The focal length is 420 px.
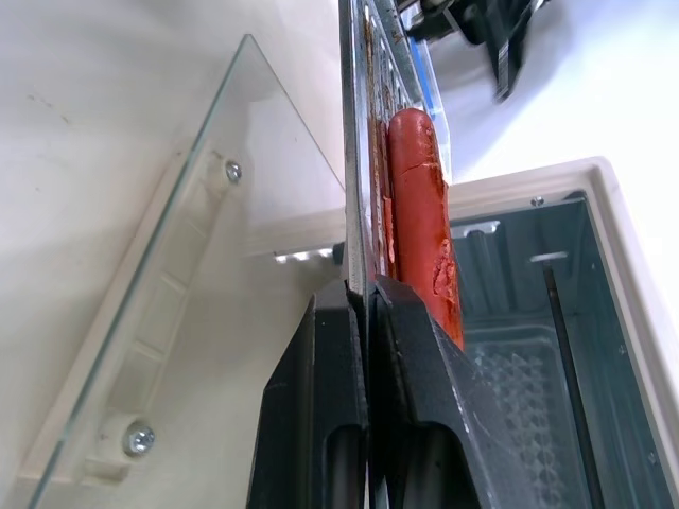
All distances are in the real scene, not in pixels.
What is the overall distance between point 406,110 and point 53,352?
0.473ft

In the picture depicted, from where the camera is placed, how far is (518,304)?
0.319 meters

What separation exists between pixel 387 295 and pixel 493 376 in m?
0.272

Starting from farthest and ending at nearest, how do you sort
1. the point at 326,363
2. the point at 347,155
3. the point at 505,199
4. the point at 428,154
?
the point at 505,199, the point at 428,154, the point at 347,155, the point at 326,363

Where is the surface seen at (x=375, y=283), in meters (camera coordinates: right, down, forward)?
(0.009, 0.006, 0.088)

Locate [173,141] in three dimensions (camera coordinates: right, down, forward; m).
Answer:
(-0.077, -0.054, 0.200)

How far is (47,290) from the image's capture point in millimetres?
141

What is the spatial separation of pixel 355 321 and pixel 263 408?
0.85 inches

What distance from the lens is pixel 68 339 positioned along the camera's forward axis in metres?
0.143

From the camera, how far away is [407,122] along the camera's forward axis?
0.139 m

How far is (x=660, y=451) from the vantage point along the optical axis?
16.4cm

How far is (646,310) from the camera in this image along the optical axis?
182 mm

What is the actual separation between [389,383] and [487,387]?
0.016 m

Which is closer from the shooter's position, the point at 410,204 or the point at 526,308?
the point at 410,204

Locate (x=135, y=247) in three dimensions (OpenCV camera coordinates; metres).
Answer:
(-0.081, -0.003, 0.169)

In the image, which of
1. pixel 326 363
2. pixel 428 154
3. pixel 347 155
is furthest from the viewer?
pixel 428 154

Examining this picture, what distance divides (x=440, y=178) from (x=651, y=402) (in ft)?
0.440

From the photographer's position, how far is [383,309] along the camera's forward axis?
0.251ft

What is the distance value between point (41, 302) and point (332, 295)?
113mm

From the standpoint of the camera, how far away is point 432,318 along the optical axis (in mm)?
73

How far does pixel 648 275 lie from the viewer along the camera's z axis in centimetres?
19.0

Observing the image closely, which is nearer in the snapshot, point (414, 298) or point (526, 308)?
point (414, 298)

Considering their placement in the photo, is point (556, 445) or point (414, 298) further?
point (556, 445)
